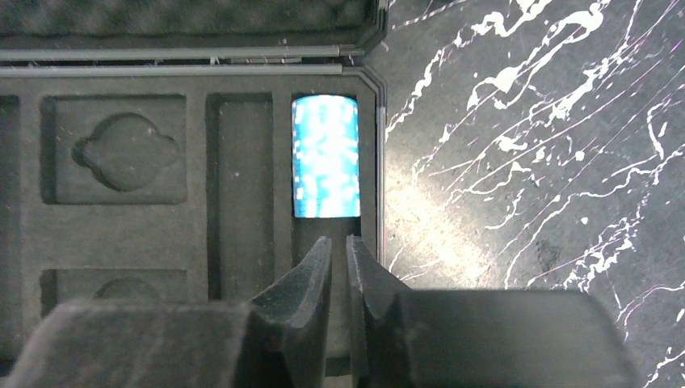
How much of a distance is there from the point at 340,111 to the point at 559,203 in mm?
185

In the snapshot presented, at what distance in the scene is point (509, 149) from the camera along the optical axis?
0.860 feet

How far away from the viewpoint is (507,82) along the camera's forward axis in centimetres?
26.1

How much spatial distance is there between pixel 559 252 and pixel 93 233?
0.321 m

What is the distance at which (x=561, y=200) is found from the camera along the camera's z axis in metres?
0.263

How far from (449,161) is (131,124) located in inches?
8.84

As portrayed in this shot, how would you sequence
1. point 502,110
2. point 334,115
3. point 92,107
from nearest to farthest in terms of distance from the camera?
point 334,115 → point 92,107 → point 502,110

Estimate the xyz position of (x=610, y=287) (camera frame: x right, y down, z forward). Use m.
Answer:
(0.204, 0.068, 0.264)

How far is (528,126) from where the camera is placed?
0.261 metres

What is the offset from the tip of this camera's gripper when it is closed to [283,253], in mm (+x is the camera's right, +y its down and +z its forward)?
(-34, 15, 62)

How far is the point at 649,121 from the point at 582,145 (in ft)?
0.175

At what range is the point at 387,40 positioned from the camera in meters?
0.261

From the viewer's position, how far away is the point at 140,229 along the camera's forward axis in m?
0.211

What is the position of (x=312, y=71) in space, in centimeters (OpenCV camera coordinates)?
(-1.9, -7.6, 21.0)

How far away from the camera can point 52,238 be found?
212mm

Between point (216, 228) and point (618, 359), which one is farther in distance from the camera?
point (216, 228)

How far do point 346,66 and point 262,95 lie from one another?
54 millimetres

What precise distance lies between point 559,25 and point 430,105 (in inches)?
4.47

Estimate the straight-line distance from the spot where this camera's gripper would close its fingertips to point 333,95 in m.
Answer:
0.103

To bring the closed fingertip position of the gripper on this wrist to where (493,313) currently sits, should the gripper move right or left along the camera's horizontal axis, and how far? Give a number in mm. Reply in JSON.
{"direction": "right", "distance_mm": 16}

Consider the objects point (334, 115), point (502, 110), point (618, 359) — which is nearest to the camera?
point (618, 359)

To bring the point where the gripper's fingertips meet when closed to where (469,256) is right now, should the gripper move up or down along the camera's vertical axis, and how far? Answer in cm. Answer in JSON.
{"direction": "down", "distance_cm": 2.6}

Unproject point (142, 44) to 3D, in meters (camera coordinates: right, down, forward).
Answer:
(-0.121, -0.093, 0.210)

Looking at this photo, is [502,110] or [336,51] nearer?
[336,51]

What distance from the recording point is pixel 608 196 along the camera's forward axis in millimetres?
262

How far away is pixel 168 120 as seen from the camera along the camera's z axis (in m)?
0.223

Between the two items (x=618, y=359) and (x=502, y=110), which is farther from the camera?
(x=502, y=110)
